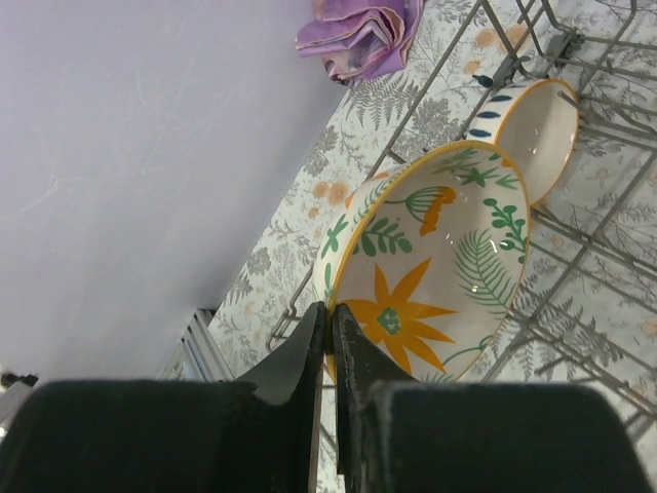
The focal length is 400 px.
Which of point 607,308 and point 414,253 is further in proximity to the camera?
point 607,308

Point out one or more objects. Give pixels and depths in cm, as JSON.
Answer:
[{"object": "orange-green floral bowl", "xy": [441, 267], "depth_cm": 20.6}, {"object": "rack", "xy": [606, 113], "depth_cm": 39.5}]

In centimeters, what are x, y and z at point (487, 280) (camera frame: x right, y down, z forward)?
(8.0, 1.5, 20.7)

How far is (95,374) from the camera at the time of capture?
2.537 feet

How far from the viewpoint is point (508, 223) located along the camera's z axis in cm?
20.0

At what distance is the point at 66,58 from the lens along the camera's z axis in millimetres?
490

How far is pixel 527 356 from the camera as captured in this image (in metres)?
0.393

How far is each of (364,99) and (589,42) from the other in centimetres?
30.8

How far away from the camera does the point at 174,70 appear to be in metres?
0.560

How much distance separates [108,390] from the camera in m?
0.033

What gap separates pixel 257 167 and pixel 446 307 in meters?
0.570

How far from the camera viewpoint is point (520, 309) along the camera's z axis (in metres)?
0.407

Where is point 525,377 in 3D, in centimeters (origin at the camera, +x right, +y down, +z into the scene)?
(18.8, 12.3, 38.9)

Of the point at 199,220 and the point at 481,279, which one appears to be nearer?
the point at 481,279

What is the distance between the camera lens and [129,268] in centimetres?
69.2

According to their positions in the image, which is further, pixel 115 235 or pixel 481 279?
pixel 115 235

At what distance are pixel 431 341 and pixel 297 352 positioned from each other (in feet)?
0.420

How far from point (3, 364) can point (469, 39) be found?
0.877m
